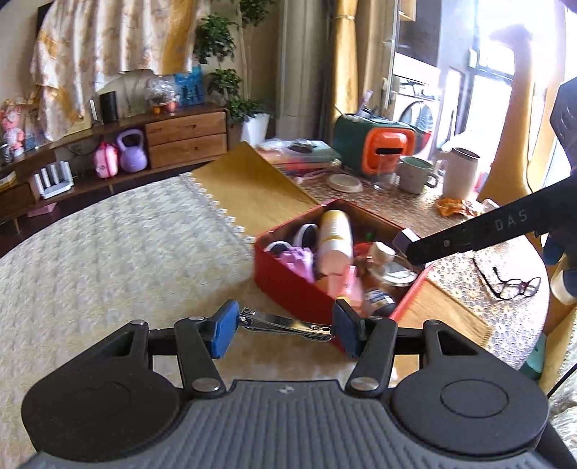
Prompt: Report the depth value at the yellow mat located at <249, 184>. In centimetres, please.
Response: Roughly 59.0 centimetres.

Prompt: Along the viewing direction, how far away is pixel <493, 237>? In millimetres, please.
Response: Roughly 117 millimetres.

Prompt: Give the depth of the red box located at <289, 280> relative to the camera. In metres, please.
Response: Roughly 0.290 metres.

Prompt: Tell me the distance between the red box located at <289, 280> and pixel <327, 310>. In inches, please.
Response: Roughly 2.1 inches.

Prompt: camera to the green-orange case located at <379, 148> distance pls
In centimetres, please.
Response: Roughly 60.2 centimetres.

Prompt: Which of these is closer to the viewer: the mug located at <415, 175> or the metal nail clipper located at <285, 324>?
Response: The metal nail clipper.

